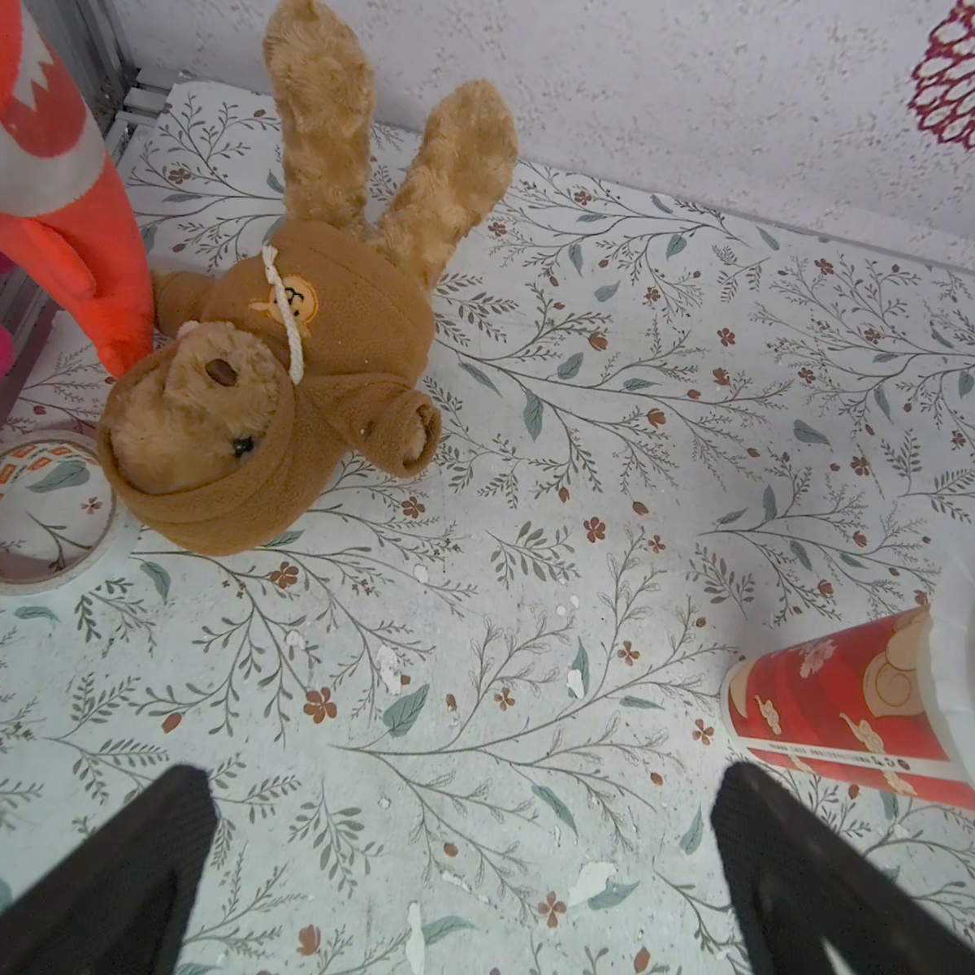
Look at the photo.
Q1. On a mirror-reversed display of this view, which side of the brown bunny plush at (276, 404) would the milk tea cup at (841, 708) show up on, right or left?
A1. left

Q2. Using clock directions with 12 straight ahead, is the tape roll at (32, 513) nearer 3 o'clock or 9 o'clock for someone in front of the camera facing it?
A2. 3 o'clock

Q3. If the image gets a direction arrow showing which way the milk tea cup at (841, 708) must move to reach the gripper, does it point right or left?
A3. left

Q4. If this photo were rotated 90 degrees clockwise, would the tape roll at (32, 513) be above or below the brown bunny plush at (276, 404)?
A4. above

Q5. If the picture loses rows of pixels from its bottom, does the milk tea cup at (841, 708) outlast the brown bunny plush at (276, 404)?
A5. no

